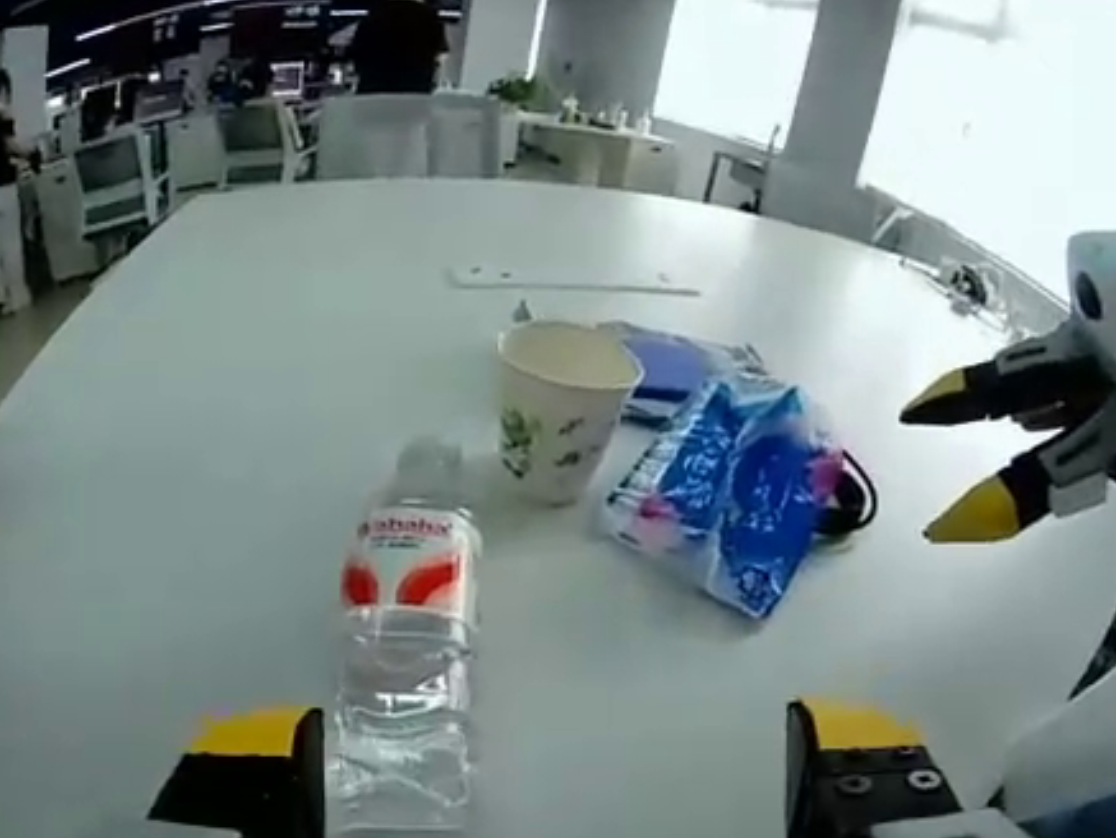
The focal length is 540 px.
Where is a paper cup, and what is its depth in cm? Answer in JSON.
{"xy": [558, 435], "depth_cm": 26.2}
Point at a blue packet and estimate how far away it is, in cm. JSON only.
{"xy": [769, 473], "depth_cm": 29.7}
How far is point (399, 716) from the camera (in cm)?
15.6
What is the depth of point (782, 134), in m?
2.628
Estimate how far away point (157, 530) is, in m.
0.234
